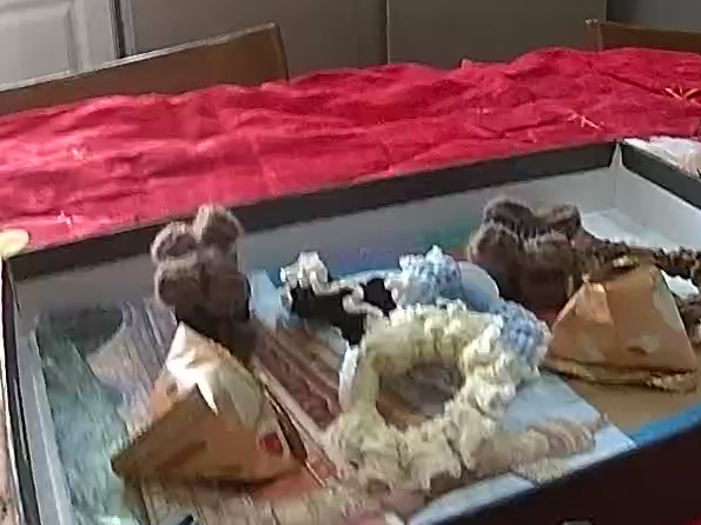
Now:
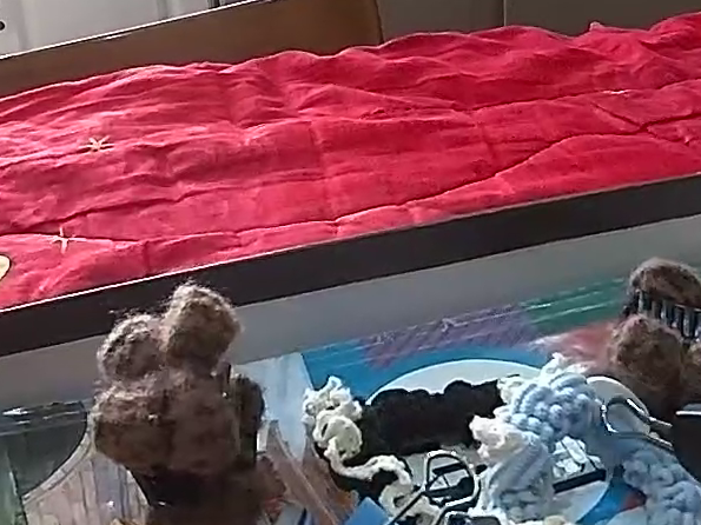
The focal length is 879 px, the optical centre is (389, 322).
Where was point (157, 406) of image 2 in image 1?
[198, 268]
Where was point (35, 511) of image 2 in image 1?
[97, 366]
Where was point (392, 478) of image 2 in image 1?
[344, 302]
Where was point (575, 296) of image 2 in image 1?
[451, 233]
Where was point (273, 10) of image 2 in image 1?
[202, 54]
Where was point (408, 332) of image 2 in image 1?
[337, 257]
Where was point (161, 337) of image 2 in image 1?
[195, 233]
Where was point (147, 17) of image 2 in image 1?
[59, 69]
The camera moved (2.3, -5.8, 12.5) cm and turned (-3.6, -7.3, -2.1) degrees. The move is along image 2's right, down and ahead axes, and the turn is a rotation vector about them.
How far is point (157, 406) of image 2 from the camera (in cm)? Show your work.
Match in image 1: (198, 268)
Lens distortion: small
With the camera's turn undone = (198, 268) rotated by (3.6, 7.3, 2.1) degrees = (315, 209)
Shift in y = 209 − 406 = -197 px
Pixels from centre = 209 − 322 = -113 px
Depth = (focal length × move down − pixels from centre × move ahead) / shift = (879 × (-5.8) − (-113) × 12.5) / (-197) = (-5098.2 − (-1412.5)) / (-197) = -3685.7 / (-197) = 18.7 cm
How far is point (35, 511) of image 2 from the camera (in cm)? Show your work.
Match in image 1: (97, 366)
Lens distortion: too large to triangulate
Depth ≈ 21.6 cm
